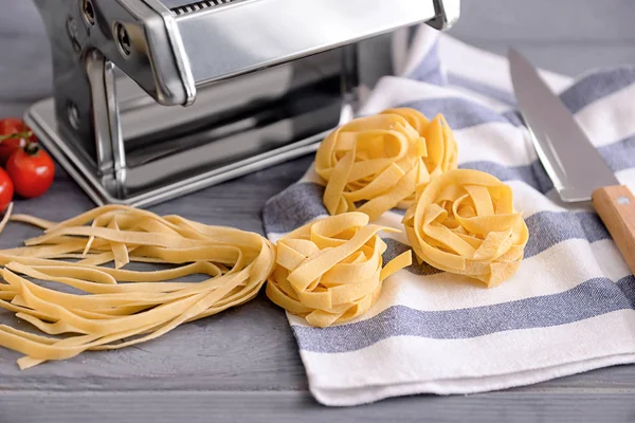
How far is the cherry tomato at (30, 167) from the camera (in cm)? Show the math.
Endpoints: (17, 149), (44, 193)
Real size ≈ 3.1 cm
Size in pixels = √((44 - 17)² + (193 - 149)²) = 52 px
Focal length ≈ 1470 px
Distance from the camera = focal length · real size / size in pixels = 1470 · 3.1 / 52 = 87.6 cm
